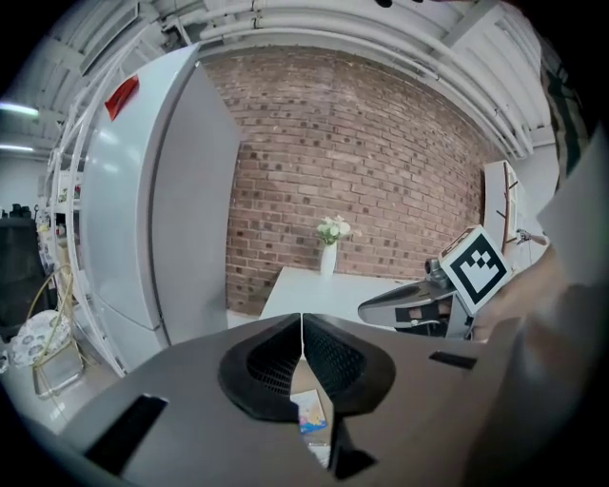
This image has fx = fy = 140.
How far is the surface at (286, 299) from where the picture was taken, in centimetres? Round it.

52 centimetres from the camera.

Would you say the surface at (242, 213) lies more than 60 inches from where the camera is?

no

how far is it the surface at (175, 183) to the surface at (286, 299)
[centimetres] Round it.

Around 54 centimetres, point to point.

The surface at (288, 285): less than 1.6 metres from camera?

yes

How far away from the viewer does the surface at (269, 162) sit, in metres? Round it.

0.77 metres.

